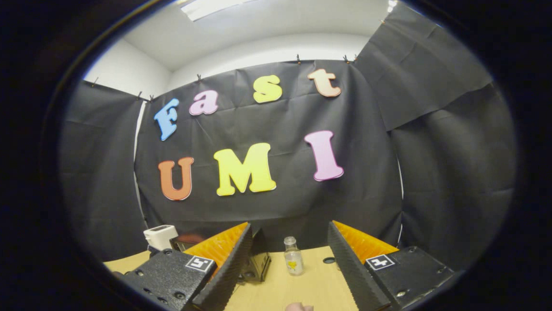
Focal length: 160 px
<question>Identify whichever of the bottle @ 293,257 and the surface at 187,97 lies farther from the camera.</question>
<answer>surface at 187,97</answer>
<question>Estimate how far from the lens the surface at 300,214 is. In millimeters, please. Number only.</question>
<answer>760</answer>
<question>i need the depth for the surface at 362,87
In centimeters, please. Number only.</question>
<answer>88</answer>
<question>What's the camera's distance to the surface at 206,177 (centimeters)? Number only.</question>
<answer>86</answer>
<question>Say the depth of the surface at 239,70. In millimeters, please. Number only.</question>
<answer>1040</answer>
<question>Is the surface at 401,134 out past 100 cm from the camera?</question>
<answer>No.</answer>
